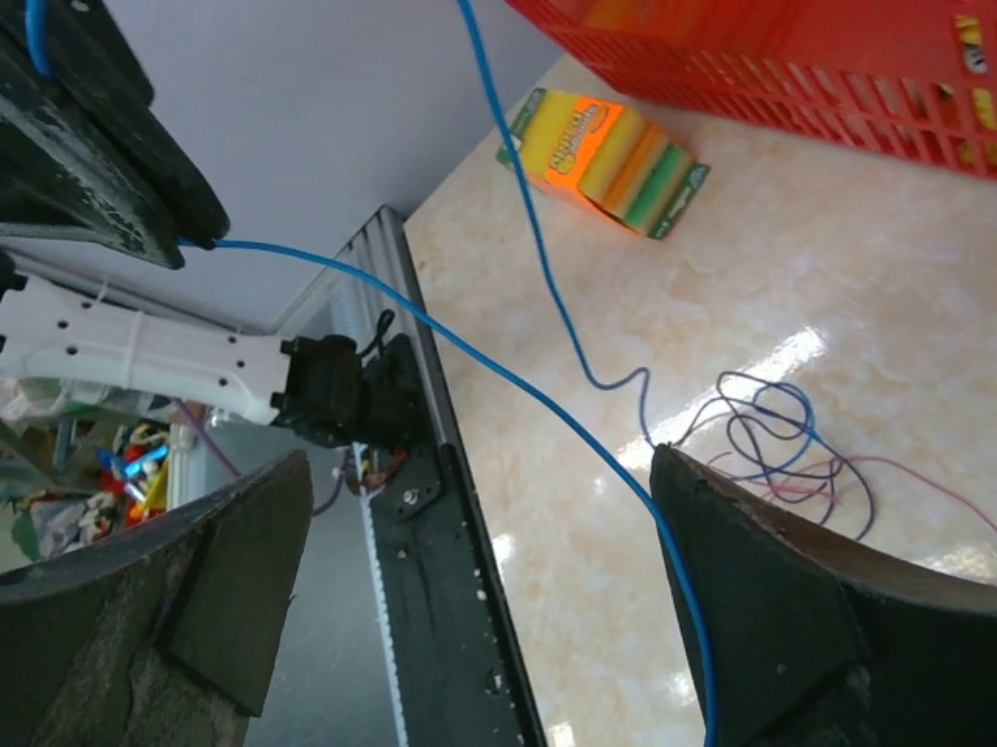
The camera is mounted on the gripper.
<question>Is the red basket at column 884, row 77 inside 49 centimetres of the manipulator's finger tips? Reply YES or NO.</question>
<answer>YES</answer>
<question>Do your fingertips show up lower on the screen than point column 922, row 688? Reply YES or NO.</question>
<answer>NO</answer>
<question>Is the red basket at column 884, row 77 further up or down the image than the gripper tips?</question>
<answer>up</answer>
